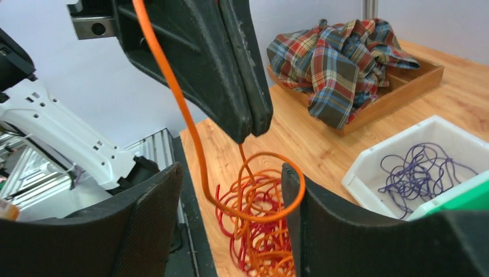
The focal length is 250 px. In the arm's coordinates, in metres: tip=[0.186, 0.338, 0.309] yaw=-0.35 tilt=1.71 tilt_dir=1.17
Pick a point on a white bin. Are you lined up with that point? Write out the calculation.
White bin: at (466, 148)
Where the gripper would land if lowered vertically: (232, 169)
Error right in the picture: about 0.285 m
Error up in the picture: about 0.163 m
Picture right, in the arm's axes = (cos(yaw), sin(yaw)) = (cos(-0.35), sin(-0.35)) = (0.939, -0.343)
Picture up, in the arm's axes = (-sin(yaw), cos(yaw)) = (0.343, 0.939)
Move = error right * picture right + error up * picture up = 0.285 * (0.939, -0.343) + 0.163 * (0.343, 0.939) = (0.324, 0.055) m
New position = tip + move = (0.186, 0.338) + (0.324, 0.055) = (0.510, 0.393) m
Distance to move = sqrt(0.324^2 + 0.055^2) = 0.329 m
Lined up (within 0.02 m)? 0.329 >= 0.02, so no
